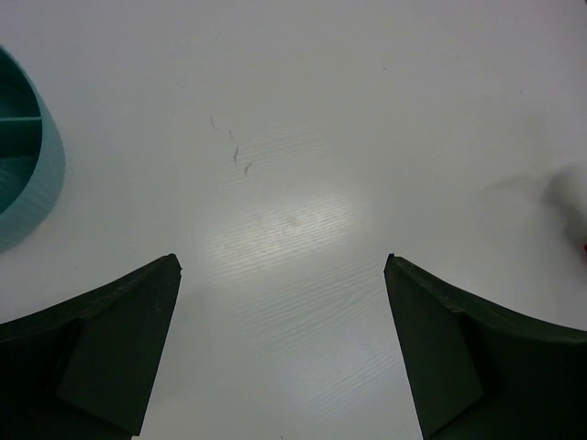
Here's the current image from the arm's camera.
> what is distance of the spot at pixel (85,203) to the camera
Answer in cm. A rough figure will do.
30
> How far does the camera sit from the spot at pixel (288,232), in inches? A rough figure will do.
14
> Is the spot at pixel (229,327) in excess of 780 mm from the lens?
No
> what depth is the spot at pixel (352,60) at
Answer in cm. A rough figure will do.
43
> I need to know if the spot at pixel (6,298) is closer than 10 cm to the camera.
No
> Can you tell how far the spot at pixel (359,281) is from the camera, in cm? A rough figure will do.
39
